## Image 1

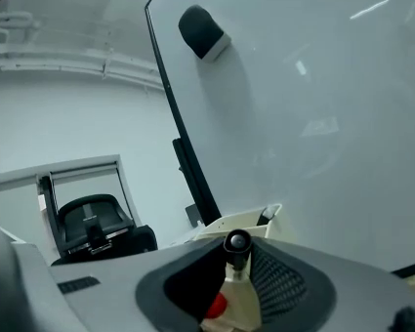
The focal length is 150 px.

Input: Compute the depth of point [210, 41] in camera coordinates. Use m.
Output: 0.174
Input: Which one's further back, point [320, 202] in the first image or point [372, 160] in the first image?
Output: point [320, 202] in the first image
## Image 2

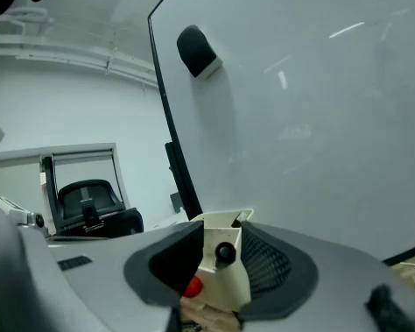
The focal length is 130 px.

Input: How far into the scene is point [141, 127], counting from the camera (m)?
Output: 1.838
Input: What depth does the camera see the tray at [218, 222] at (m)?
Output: 0.219
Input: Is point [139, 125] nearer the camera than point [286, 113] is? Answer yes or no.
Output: No.
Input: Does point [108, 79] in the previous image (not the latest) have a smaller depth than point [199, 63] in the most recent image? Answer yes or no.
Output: No.
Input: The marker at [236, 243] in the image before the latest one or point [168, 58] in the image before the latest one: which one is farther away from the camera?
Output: point [168, 58] in the image before the latest one
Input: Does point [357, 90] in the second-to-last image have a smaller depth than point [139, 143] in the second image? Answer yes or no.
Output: Yes.
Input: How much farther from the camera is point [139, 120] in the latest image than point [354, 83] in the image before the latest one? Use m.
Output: 1.751
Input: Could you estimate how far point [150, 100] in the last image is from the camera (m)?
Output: 2.086
